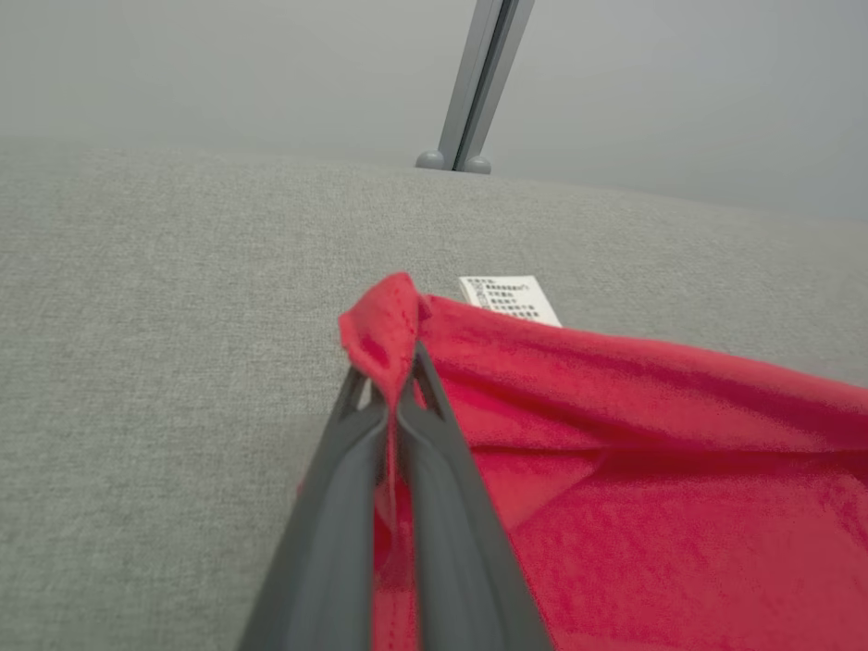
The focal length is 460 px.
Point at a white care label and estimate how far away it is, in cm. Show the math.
Location: (510, 298)
Edges: (459, 280), (550, 303)
Size in pixels = √((550 - 459)² + (303 - 280)²) = 94 px
Real size ≈ 4.9 cm
Distance from the camera = focal length × real size / size in pixels = 460 × 4.9 / 94 = 24.0 cm
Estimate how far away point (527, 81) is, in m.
0.580
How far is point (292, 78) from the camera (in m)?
0.550
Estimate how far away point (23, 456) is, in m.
0.148
